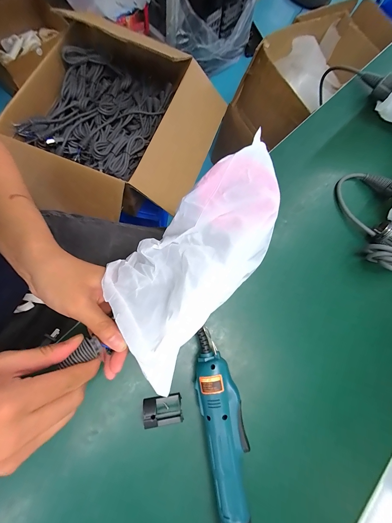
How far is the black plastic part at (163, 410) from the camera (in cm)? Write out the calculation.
Opposite edges: (142, 414), (181, 408)
Physical span ≈ 4.5 cm
Span in the image = √((181 - 142)² + (414 - 408)²) = 39 px
Focal length ≈ 230 px
Distance from the camera = focal length · physical span / span in the image = 230 · 4.5 / 39 = 26.5 cm
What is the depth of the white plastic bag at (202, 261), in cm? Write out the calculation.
Opposite edges: (265, 144), (124, 342)
Physical span ≈ 23.7 cm
Span in the image = √((265 - 124)² + (342 - 144)²) = 243 px
Distance from the camera = focal length · physical span / span in the image = 230 · 23.7 / 243 = 22.4 cm
